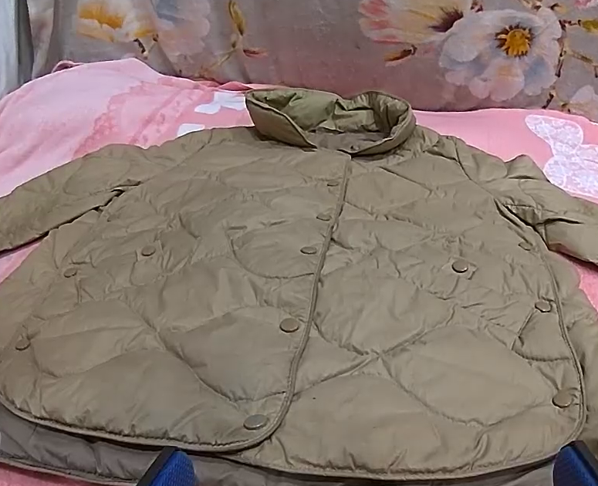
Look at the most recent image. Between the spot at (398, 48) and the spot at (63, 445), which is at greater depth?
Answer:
The spot at (398, 48)
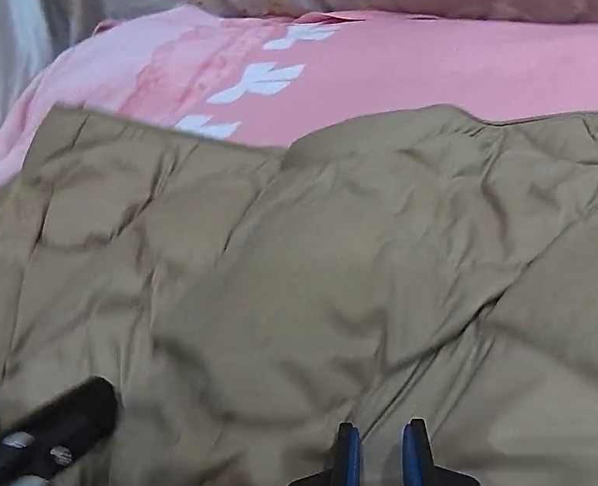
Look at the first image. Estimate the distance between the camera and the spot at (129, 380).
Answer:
About 262 mm
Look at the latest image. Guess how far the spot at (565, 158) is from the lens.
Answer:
About 170 mm
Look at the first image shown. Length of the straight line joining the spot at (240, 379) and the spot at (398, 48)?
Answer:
About 656 mm
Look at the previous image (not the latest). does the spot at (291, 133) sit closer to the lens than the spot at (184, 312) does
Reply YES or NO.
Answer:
NO
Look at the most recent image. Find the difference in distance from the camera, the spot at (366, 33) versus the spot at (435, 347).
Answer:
About 463 mm
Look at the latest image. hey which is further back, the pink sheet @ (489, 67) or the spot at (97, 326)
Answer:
The pink sheet @ (489, 67)
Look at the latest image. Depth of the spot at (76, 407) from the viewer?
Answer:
About 121 mm
